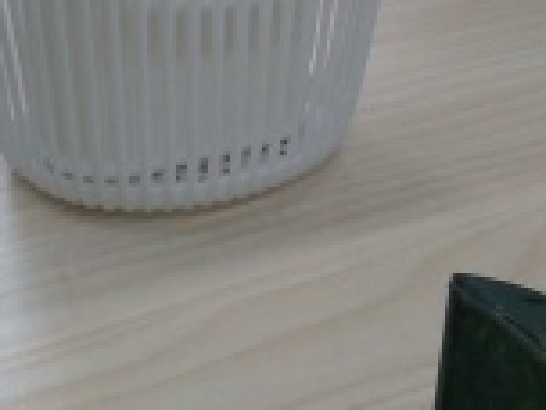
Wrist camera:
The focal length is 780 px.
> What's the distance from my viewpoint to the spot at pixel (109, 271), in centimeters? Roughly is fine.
~22 centimeters
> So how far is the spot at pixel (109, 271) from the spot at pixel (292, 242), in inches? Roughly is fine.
~2 inches
